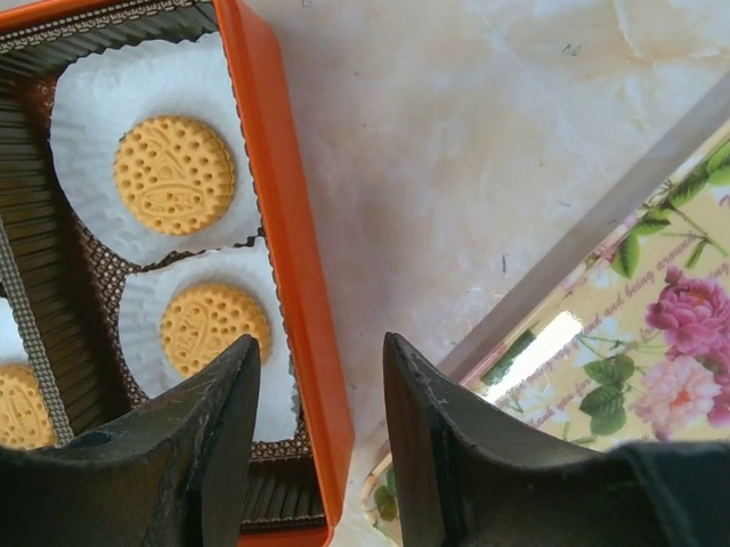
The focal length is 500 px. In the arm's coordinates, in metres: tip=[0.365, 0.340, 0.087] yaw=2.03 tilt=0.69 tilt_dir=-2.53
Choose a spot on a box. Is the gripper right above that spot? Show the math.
Box: at (290, 285)
Going straight down, the gripper lands at: (343, 296)
Offset right in the image: about -0.012 m
Offset up in the image: about 0.016 m
Image right, in the arm's axes = (cos(yaw), sin(yaw)) = (cos(2.03), sin(2.03)) = (-0.443, 0.896)
Image up, in the arm's axes = (-sin(yaw), cos(yaw)) = (-0.896, -0.443)
Move = offset right * image right + offset up * image up = -0.012 * (-0.443, 0.896) + 0.016 * (-0.896, -0.443) = (-0.009, -0.018) m
Goal = tip + move = (0.365, 0.340) + (-0.009, -0.018) = (0.356, 0.322) m
Distance to move = sqrt((-0.009)^2 + (-0.018)^2) = 0.02012 m
Lined up (within 0.02 m)? 0.02012 >= 0.02, so no
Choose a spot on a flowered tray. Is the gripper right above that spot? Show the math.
Flowered tray: at (695, 342)
Going straight down, the gripper lands at: (343, 296)
Offset right in the image: about 0.143 m
Offset up in the image: about -0.013 m
Image right, in the arm's axes = (cos(yaw), sin(yaw)) = (cos(2.03), sin(2.03)) = (-0.443, 0.896)
Image up, in the arm's axes = (-sin(yaw), cos(yaw)) = (-0.896, -0.443)
Move = offset right * image right + offset up * image up = 0.143 * (-0.443, 0.896) + (-0.013) * (-0.896, -0.443) = (-0.052, 0.134) m
Goal = tip + move = (0.365, 0.340) + (-0.052, 0.134) = (0.313, 0.474) m
Distance to move = sqrt((-0.052)^2 + 0.134^2) = 0.144 m
Lined up (within 0.02 m)? 0.144 >= 0.02, so no
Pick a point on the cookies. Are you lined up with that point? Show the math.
Cookies: at (175, 174)
Going straight down, the gripper lands at: (343, 296)
Offset right in the image: about -0.066 m
Offset up in the image: about 0.052 m
Image right, in the arm's axes = (cos(yaw), sin(yaw)) = (cos(2.03), sin(2.03)) = (-0.443, 0.896)
Image up, in the arm's axes = (-sin(yaw), cos(yaw)) = (-0.896, -0.443)
Move = offset right * image right + offset up * image up = -0.066 * (-0.443, 0.896) + 0.052 * (-0.896, -0.443) = (-0.017, -0.082) m
Goal = tip + move = (0.365, 0.340) + (-0.017, -0.082) = (0.348, 0.258) m
Distance to move = sqrt((-0.017)^2 + (-0.082)^2) = 0.084 m
Lined up (within 0.02 m)? 0.084 >= 0.02, so no
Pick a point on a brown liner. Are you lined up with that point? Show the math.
Brown liner: at (22, 308)
Going straight down, the gripper lands at: (343, 296)
Offset right in the image: about -0.119 m
Offset up in the image: about 0.001 m
Image right, in the arm's axes = (cos(yaw), sin(yaw)) = (cos(2.03), sin(2.03)) = (-0.443, 0.896)
Image up, in the arm's axes = (-sin(yaw), cos(yaw)) = (-0.896, -0.443)
Move = offset right * image right + offset up * image up = -0.119 * (-0.443, 0.896) + 0.001 * (-0.896, -0.443) = (0.052, -0.107) m
Goal = tip + move = (0.365, 0.340) + (0.052, -0.107) = (0.417, 0.233) m
Distance to move = sqrt(0.052^2 + (-0.107)^2) = 0.119 m
Lined up (within 0.02 m)? 0.119 >= 0.02, so no
